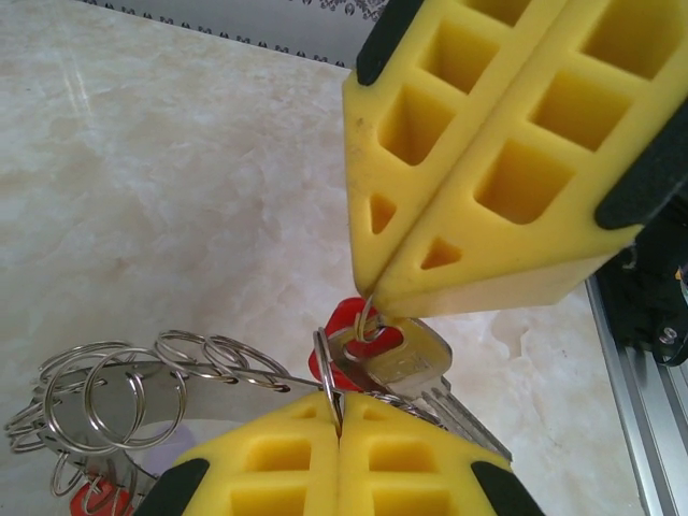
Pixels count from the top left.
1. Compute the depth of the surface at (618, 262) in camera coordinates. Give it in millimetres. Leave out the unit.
360
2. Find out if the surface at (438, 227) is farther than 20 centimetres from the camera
No.
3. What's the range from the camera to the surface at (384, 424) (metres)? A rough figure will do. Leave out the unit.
0.08
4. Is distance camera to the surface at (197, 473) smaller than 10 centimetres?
Yes.
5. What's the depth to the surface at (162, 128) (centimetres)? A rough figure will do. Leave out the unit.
41
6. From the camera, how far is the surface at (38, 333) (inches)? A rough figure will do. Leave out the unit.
10
